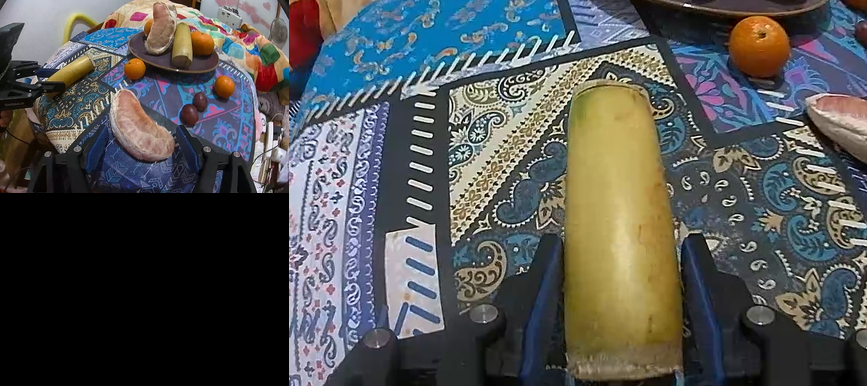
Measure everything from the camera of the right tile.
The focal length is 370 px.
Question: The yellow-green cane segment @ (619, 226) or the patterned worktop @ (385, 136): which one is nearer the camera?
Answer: The yellow-green cane segment

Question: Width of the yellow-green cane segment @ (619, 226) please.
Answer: 3 centimeters

